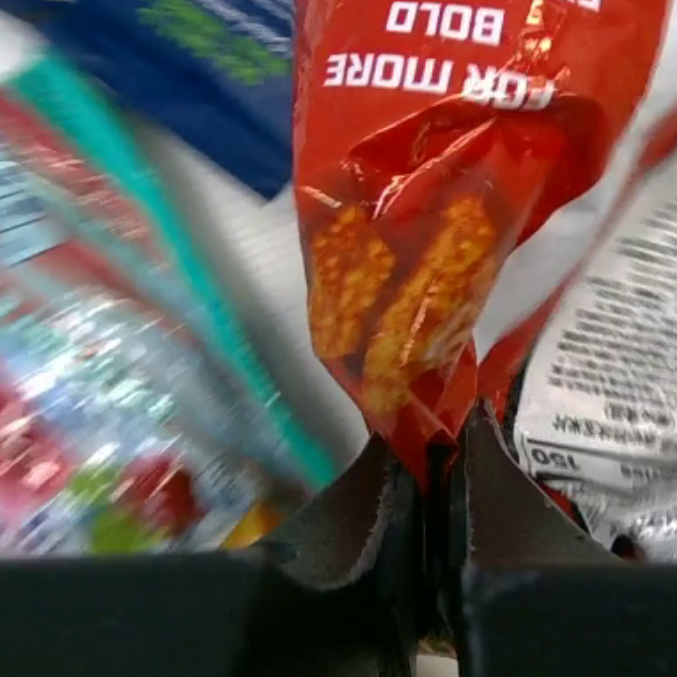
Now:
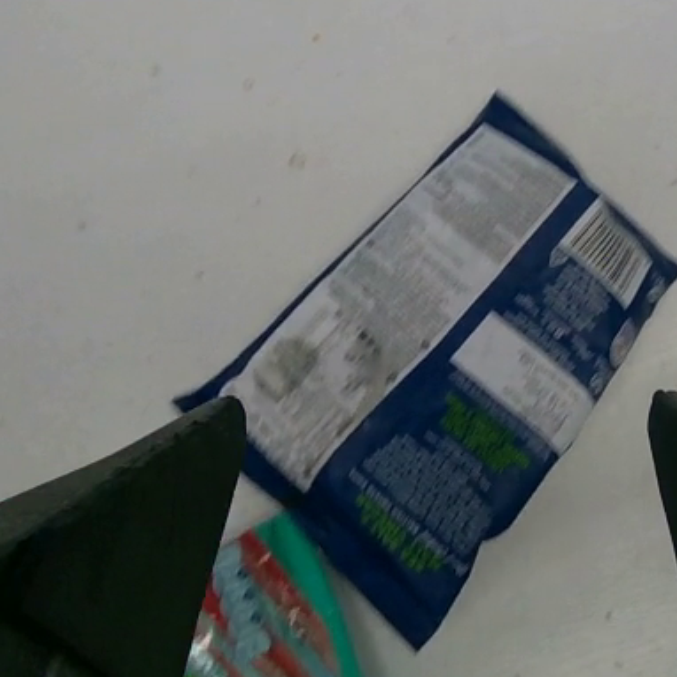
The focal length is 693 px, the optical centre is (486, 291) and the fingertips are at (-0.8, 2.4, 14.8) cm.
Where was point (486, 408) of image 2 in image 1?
out of view
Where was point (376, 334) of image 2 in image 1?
out of view
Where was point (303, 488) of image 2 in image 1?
out of view
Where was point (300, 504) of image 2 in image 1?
[58, 22]
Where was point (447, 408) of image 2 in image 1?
out of view
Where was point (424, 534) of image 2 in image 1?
[248, 23]
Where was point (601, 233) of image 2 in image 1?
out of view
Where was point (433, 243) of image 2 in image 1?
out of view
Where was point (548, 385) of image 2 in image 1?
out of view
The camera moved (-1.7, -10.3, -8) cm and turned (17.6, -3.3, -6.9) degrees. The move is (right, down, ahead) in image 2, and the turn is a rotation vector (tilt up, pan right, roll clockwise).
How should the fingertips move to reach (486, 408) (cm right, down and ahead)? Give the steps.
In image 1: out of view, so can't triangulate
Depth by eye ≈ 26.2 cm
Right of the camera = (x - centre x) · depth / focal length = (486 - 486) · 26.2 / 693 = 0.0 cm
Down from the camera = (y - centre y) · depth / focal length = (408 - 291) · 26.2 / 693 = 4.4 cm
From the fingertips = (right, down, depth) - fingertips = (0.0, 4.4, 26.2) - (-0.8, 2.4, 14.8) = (0.8, 2.0, 11.4) cm
Between the fingers? no
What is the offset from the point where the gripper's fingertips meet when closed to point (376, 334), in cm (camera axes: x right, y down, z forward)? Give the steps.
In image 1: out of view, so can't triangulate
Depth by eye ≈ 27.6 cm
Right of the camera = (x - centre x) · depth / focal length = (376 - 486) · 27.6 / 693 = -4.4 cm
Down from the camera = (y - centre y) · depth / focal length = (334 - 291) · 27.6 / 693 = 1.7 cm
From the fingertips = (right, down, depth) - fingertips = (-4.4, 1.7, 27.6) - (-0.8, 2.4, 14.8) = (-3.6, -0.7, 12.8) cm
Between the fingers? no
